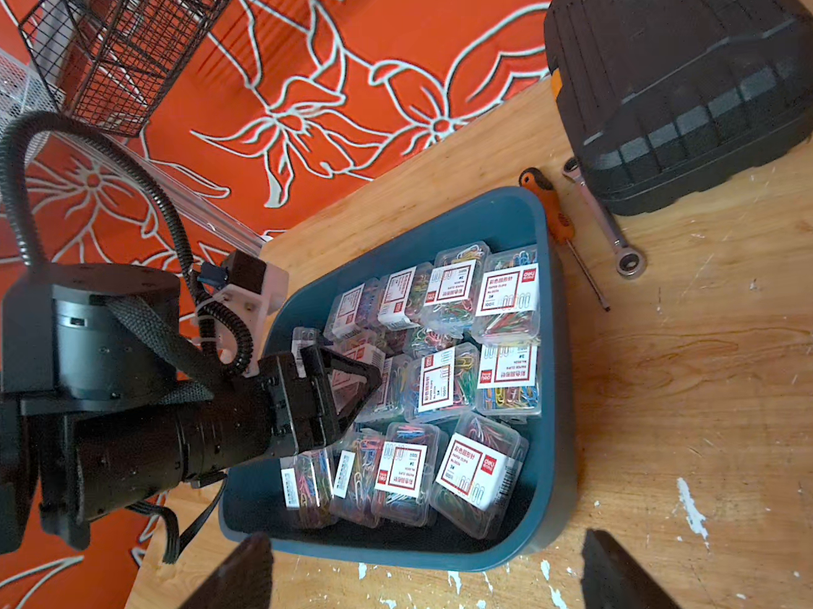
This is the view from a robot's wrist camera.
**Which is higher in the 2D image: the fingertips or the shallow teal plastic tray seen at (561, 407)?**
the shallow teal plastic tray seen at (561, 407)

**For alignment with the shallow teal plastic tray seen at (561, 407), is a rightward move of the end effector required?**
yes

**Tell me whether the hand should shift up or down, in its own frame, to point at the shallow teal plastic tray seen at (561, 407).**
down

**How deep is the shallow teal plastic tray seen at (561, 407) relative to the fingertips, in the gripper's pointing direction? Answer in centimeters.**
12 centimeters

